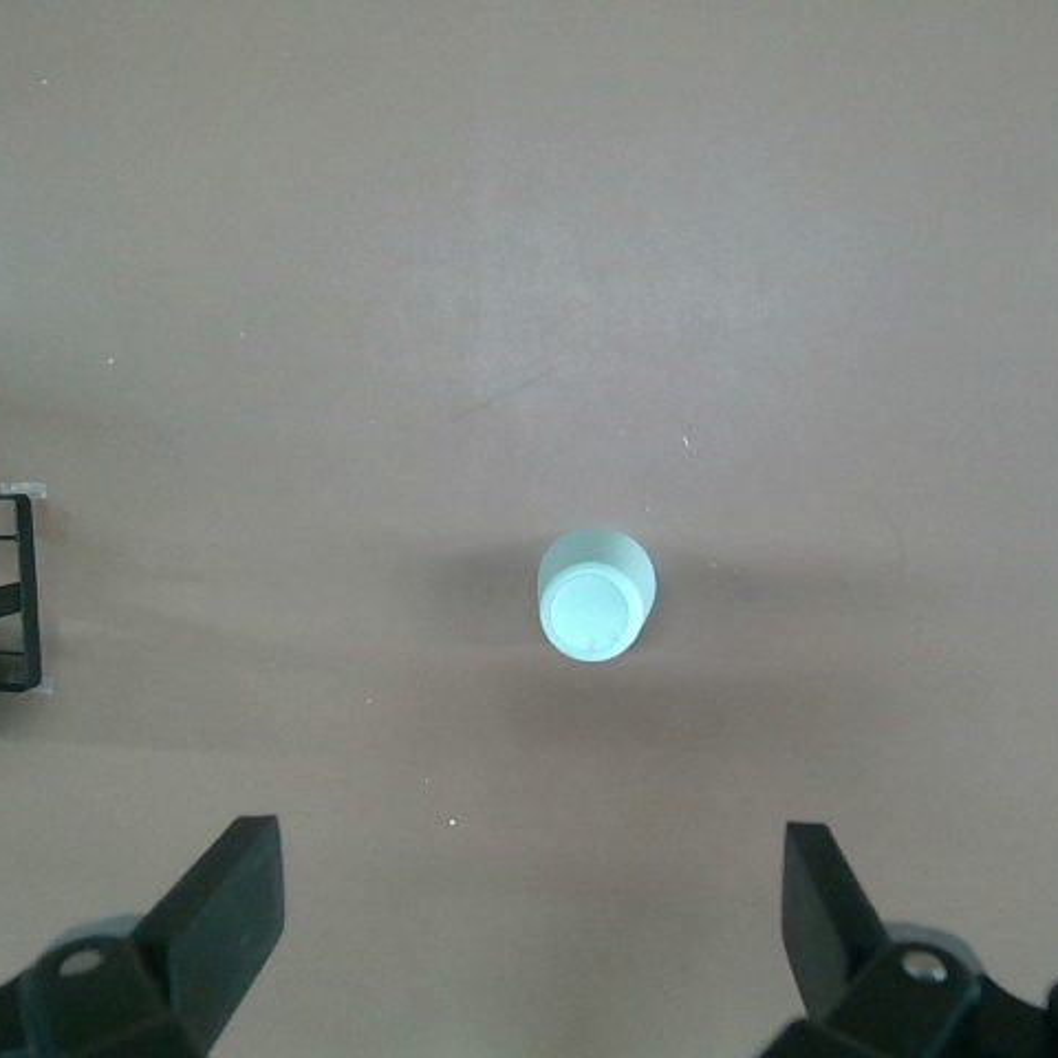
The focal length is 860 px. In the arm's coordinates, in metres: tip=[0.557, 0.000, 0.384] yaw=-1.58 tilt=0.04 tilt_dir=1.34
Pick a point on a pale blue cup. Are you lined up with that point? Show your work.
Pale blue cup: pixel (596, 571)
Spot straight below the gripper: (597, 582)
Gap right in the picture ~ -0.001 m
Gap up in the picture ~ 0.006 m
Picture right, in the arm's axes = (cos(yaw), sin(yaw)) = (cos(-1.58), sin(-1.58)) = (-0.009, -1.000)
Picture up, in the arm's axes = (-sin(yaw), cos(yaw)) = (1.000, -0.009)
Move = gap right * picture right + gap up * picture up = -0.001 * (-0.009, -1.000) + 0.006 * (1.000, -0.009) = (0.006, 0.001) m
Target = tip + move = (0.557, 0.000) + (0.006, 0.001) = (0.563, 0.001) m
Distance to move = sqrt(0.006**2 + 0.001**2) = 0.006 m
Lined up (within 0.02 m)? 0.006 < 0.02, so yes
